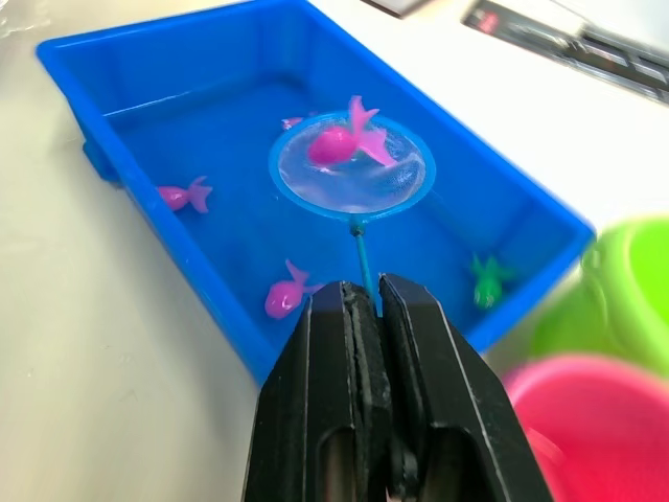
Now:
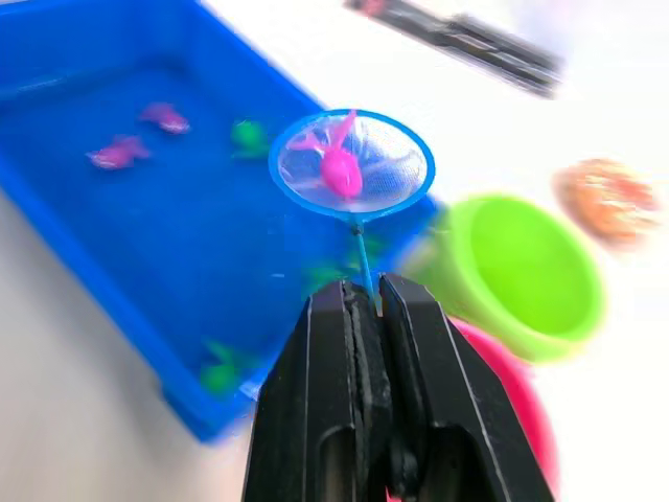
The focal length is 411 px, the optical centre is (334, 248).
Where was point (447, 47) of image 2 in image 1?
[574, 61]
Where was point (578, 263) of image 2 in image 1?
out of view
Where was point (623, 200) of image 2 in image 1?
out of view
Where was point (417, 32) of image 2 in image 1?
[539, 46]
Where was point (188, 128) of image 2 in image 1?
hidden
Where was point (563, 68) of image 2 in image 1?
out of view
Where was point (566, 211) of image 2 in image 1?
out of view
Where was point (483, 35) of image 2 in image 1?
[618, 46]
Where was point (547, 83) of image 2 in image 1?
out of view
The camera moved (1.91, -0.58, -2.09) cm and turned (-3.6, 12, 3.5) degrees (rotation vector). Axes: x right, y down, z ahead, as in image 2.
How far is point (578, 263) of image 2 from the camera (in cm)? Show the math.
Same point in image 1: out of view, so can't triangulate
Depth by eye ≈ 27.8 cm
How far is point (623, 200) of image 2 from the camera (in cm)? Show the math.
Same point in image 1: out of view, so can't triangulate
Depth by eye ≈ 44.6 cm
